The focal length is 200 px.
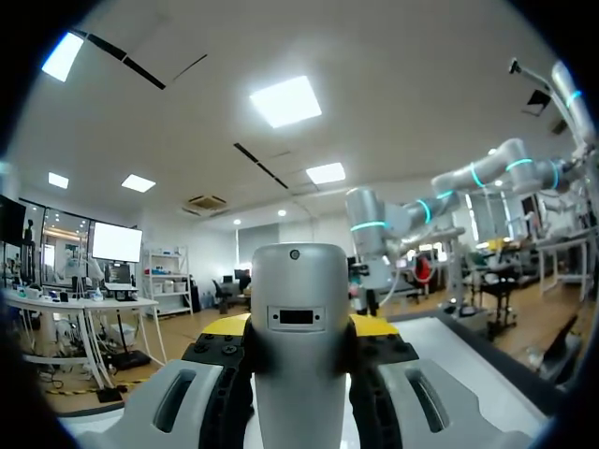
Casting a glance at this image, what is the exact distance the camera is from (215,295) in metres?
5.056

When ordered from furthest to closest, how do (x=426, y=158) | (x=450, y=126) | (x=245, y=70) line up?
(x=426, y=158), (x=450, y=126), (x=245, y=70)

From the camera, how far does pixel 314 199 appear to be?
4477 millimetres

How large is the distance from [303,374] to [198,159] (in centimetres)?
310.1

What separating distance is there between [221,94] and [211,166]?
1461mm

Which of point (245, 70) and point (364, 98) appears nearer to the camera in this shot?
point (245, 70)

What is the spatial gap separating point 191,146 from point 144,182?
57.28 inches

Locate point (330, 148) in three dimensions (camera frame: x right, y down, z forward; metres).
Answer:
(0.391, -1.222, 2.715)

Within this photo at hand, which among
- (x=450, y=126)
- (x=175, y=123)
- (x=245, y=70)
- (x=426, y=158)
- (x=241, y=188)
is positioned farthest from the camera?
(x=241, y=188)

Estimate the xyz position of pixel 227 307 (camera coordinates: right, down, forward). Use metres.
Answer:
(-2.100, 2.090, 4.906)

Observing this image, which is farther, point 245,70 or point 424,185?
point 424,185

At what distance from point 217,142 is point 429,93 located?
269.5cm

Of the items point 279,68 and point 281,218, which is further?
point 281,218

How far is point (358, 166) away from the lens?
10.790 feet

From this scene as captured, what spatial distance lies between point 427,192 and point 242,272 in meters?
5.470

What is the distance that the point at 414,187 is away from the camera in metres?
4.071

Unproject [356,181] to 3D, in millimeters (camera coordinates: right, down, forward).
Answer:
(1051, -1024, 3839)

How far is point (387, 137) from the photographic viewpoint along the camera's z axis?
7.982ft

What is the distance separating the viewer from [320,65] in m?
1.334

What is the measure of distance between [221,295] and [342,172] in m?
4.418

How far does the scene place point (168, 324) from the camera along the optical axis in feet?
9.353

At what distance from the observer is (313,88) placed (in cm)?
161.4

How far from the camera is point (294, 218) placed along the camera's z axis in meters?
5.529
